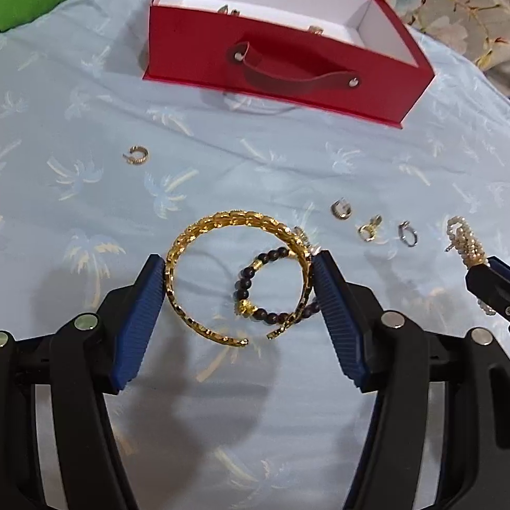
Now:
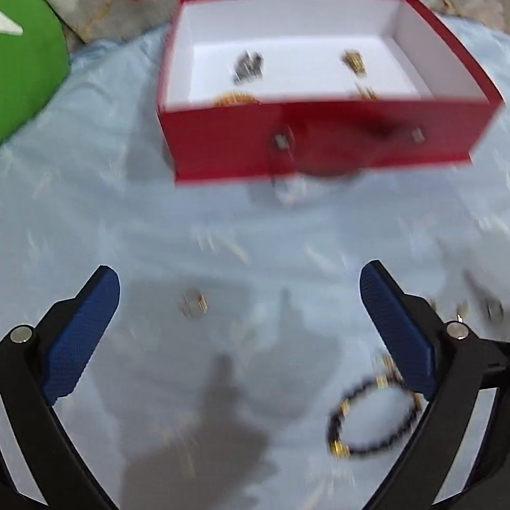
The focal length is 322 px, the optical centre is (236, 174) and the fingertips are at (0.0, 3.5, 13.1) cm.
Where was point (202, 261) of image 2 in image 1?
[152, 128]
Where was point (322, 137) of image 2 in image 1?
[274, 64]
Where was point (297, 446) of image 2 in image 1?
[206, 295]
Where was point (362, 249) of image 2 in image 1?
[289, 153]
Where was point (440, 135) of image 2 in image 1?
[374, 90]
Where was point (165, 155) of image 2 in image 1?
[141, 59]
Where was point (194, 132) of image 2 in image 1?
[174, 30]
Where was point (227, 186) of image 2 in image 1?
[185, 87]
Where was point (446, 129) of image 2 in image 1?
[379, 84]
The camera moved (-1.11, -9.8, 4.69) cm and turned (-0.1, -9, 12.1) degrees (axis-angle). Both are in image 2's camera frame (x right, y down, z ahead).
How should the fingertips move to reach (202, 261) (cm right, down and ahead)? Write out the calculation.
Same point in image 1: (152, 128)
Lens distortion: small
With the camera's turn undone = (152, 128) rotated by (0.1, 9, -12.1) degrees = (196, 142)
Shift in y = 142 - 261 = -119 px
Pixels from centre = 142 - 174 = -32 px
Depth = (focal length * move down - pixels from centre * move ahead) / shift = (322 * (-9.8) - (-32) * 4.69) / (-119) = (-3155.6 - (-150.08)) / (-119) = -3005.52 / (-119) = 25.3 cm
Right of the camera: about -2.8 cm
Down from the camera: about 7.1 cm
Offset = (right, down, depth) - fingertips = (-2.8, 7.1, 25.3) - (0.0, 3.5, 13.1) = (-2.8, 3.6, 12.2) cm
If I closed now, would that point be between the fingertips? no
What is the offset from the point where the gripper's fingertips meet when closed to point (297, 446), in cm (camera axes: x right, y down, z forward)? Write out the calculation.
Same point in image 1: (206, 295)
Lens distortion: too large to triangulate
Depth by eye: about 14.8 cm
Right of the camera: about 3.9 cm
Down from the camera: about 17.3 cm
Offset = (right, down, depth) - fingertips = (3.9, 17.3, 14.8) - (0.0, 3.5, 13.1) = (3.9, 13.8, 1.7) cm
If I closed now, would that point be between the fingertips? no
